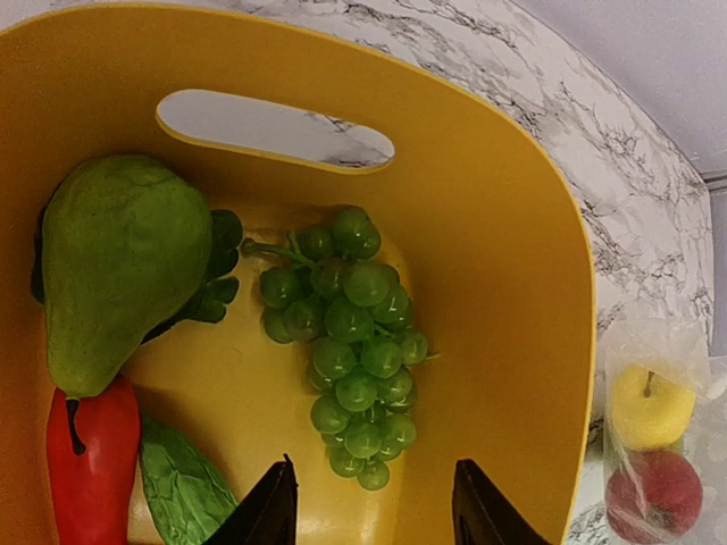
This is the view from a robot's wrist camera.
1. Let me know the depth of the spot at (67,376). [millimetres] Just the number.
98
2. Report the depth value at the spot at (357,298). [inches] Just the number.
5.9
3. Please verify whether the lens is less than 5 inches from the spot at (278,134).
No.
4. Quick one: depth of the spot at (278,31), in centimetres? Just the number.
7.7
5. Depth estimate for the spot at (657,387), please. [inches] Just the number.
9.1
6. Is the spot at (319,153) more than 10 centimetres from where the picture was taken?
Yes.
